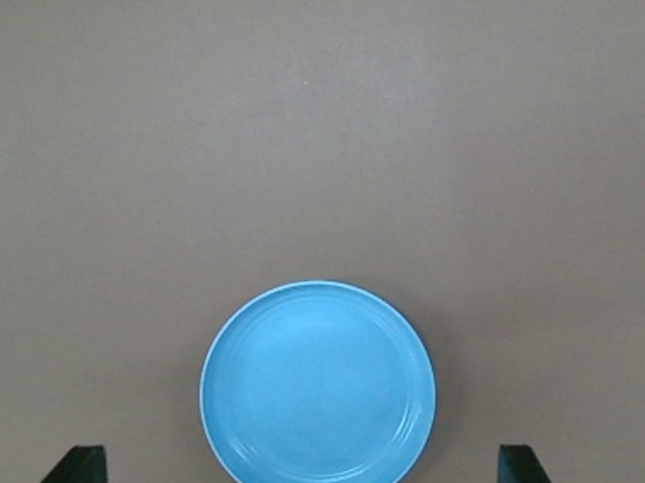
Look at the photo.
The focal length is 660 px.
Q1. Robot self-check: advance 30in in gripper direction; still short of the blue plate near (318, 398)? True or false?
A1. false

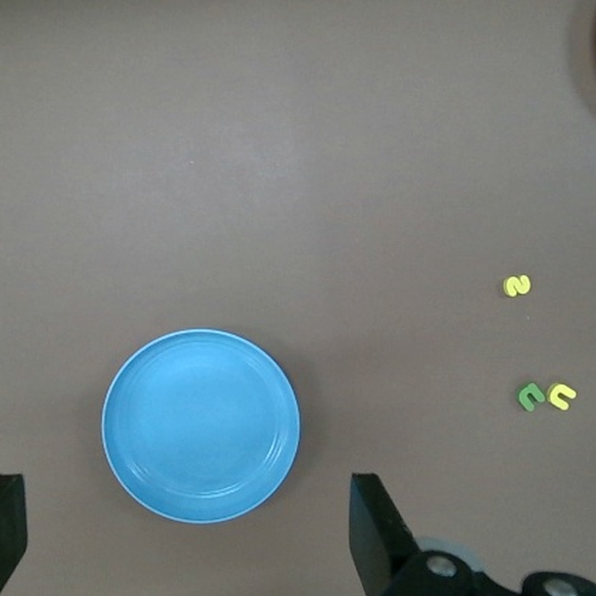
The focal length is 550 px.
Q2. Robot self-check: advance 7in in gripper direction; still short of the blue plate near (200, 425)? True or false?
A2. true

